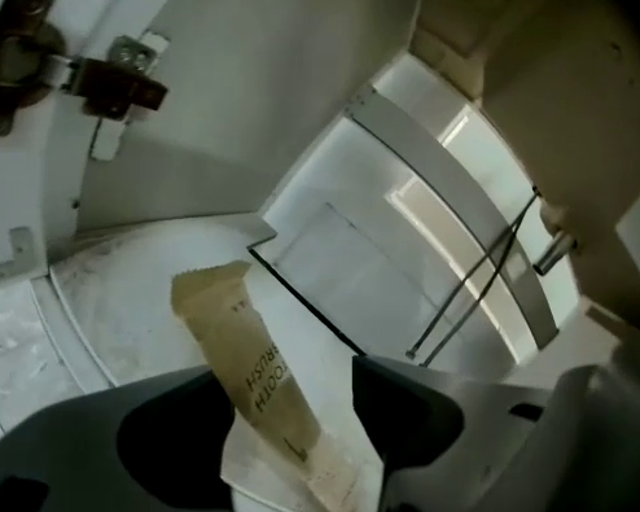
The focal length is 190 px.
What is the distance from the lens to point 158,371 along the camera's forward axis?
8.8 centimetres

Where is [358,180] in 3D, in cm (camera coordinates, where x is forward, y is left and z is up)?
(43.9, -9.0, 17.3)

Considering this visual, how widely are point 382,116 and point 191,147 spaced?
0.383 m

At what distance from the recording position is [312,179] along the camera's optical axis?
1.487 ft

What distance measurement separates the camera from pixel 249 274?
9.18 inches

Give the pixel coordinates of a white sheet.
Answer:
[272,495]

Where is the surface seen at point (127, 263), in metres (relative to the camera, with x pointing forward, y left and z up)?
(0.117, 0.158, -0.005)

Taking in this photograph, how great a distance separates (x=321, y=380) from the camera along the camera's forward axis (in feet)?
0.612

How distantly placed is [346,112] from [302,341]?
1.431 feet

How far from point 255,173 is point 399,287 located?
413 millimetres

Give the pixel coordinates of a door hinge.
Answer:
(78, 69)

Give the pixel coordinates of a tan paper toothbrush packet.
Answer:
(250, 371)

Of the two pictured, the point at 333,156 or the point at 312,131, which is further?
the point at 333,156

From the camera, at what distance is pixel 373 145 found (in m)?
0.411

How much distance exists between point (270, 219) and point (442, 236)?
1.548 feet

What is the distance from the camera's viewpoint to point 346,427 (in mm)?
157

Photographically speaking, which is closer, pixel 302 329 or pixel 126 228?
pixel 126 228

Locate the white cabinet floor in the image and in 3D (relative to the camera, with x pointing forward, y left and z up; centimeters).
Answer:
[128,301], at (10.1, 13.7, -3.2)

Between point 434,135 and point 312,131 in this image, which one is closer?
point 312,131

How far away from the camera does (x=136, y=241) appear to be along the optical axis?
0.452ft

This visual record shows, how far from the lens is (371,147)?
16.27 inches
